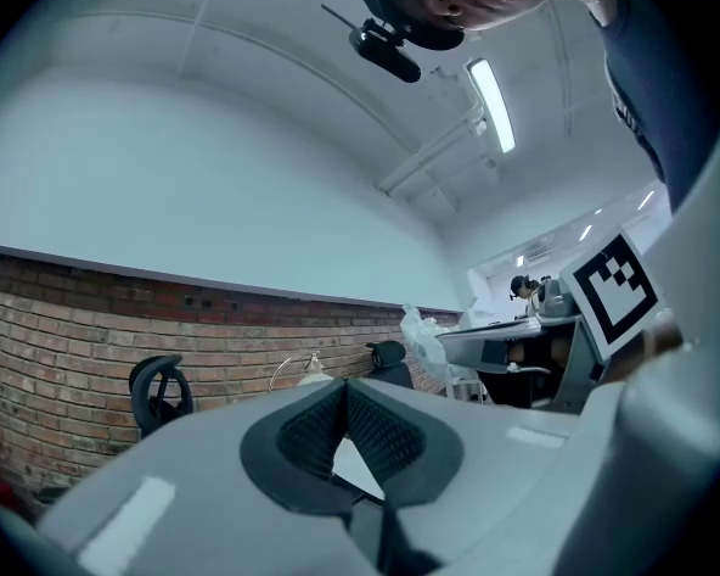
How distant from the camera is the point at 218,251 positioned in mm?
620

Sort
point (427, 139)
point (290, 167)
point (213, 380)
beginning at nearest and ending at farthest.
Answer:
point (213, 380), point (290, 167), point (427, 139)

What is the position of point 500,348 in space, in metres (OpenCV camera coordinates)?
(0.096, 0.041, 0.107)

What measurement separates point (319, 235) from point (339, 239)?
169mm

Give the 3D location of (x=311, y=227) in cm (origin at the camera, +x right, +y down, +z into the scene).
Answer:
(-28.4, -36.6, 104.9)

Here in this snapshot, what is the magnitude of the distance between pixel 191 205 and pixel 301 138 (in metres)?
1.20

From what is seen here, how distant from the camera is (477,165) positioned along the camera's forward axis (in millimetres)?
2352

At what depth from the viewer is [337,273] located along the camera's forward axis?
107.5 centimetres

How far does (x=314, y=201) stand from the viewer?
114.1 cm

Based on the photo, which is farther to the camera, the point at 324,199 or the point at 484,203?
the point at 484,203

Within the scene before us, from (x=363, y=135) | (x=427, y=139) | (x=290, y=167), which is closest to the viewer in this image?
(x=290, y=167)

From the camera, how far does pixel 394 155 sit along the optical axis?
2.00 meters

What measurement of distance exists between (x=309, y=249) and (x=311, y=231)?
12.9cm

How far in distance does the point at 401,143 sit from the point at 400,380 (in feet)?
7.92

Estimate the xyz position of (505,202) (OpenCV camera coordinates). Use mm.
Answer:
(2615, -1526, 2698)

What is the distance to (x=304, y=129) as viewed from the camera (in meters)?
1.38

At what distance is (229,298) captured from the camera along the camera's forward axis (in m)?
0.70

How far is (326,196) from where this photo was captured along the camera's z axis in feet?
4.12

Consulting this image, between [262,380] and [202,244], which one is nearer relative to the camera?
[202,244]

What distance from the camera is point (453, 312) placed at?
262.7 cm

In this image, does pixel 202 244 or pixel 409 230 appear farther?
pixel 409 230

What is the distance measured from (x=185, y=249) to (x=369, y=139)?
210.4 centimetres

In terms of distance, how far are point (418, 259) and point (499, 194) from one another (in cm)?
243.0
